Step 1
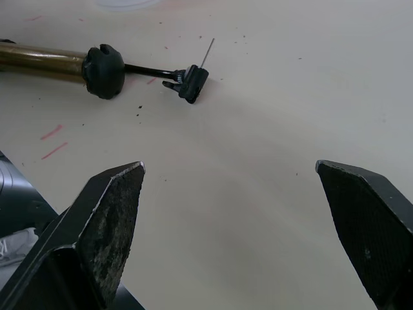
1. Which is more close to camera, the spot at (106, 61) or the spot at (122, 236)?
the spot at (122, 236)
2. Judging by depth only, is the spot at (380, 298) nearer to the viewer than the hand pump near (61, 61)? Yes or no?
yes
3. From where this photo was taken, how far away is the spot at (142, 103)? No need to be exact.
0.22 m
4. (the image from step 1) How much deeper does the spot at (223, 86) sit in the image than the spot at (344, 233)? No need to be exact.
0.13 m
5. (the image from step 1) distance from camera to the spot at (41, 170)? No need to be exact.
0.19 m
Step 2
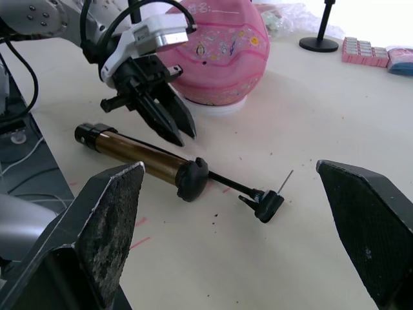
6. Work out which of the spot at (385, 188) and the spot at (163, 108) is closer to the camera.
the spot at (385, 188)
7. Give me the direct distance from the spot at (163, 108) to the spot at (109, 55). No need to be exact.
0.08 m
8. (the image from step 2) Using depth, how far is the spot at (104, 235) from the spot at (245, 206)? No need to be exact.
0.20 m
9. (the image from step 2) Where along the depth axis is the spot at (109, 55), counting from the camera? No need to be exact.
0.26 m
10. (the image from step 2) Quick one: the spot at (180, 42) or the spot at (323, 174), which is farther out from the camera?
the spot at (180, 42)
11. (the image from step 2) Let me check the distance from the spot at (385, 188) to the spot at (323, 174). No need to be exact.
0.03 m
